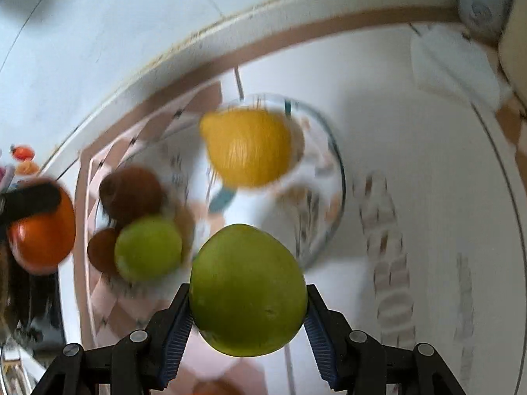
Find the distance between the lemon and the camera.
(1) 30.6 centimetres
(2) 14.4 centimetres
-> (2) 14.4 centimetres
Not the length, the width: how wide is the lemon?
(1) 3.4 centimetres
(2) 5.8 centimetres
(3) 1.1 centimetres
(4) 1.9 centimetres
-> (2) 5.8 centimetres
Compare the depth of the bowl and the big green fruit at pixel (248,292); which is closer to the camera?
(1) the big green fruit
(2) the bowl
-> (1) the big green fruit
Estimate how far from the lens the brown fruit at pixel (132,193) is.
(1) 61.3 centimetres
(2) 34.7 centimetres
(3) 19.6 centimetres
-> (3) 19.6 centimetres
